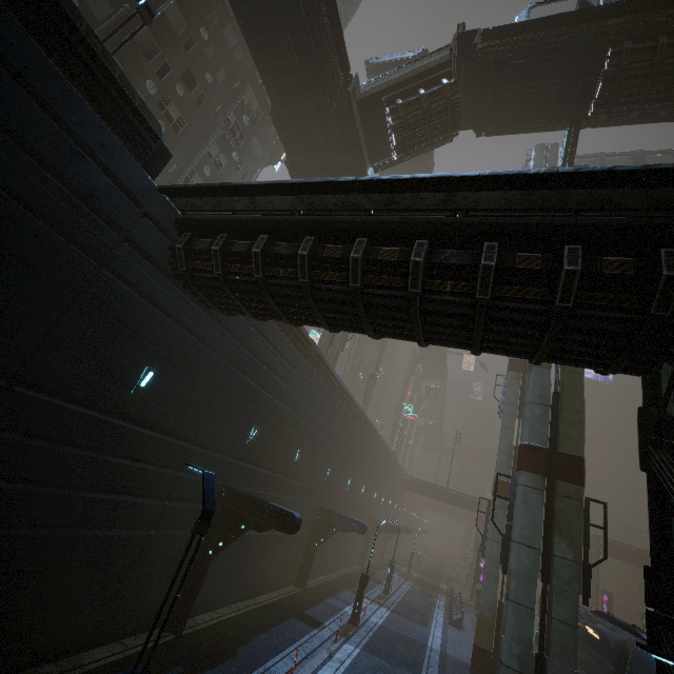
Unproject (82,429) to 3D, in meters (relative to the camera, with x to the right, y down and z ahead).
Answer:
(-6.42, 2.33, 8.51)

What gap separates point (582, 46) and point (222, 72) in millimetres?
22771

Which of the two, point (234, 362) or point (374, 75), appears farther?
point (374, 75)

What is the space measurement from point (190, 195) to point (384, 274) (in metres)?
6.27

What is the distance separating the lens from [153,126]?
9.59 meters

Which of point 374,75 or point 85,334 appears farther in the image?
point 374,75

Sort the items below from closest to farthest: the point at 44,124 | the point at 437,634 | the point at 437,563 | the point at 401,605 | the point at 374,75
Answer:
the point at 44,124 → the point at 437,634 → the point at 401,605 → the point at 374,75 → the point at 437,563

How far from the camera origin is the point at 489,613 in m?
19.3

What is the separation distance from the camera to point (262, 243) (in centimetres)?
845

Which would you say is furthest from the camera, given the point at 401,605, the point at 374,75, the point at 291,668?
the point at 374,75

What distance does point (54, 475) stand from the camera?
8070mm

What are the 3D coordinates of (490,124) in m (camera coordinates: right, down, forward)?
(9.69, -13.42, 21.31)

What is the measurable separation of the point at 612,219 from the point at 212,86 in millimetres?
27749

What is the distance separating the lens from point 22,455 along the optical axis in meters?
7.43

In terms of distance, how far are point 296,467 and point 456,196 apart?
58.3 feet

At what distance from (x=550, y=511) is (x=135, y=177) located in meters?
17.1

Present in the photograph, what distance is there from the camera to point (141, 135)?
9281mm

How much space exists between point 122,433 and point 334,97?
20.8 m

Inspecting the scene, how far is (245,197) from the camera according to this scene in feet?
29.3

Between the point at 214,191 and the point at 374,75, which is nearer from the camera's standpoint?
the point at 214,191

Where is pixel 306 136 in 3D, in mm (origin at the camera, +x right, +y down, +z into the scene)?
(-2025, -13534, 22734)

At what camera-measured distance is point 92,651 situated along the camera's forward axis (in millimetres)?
9633

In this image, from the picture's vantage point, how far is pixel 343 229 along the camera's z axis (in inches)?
309
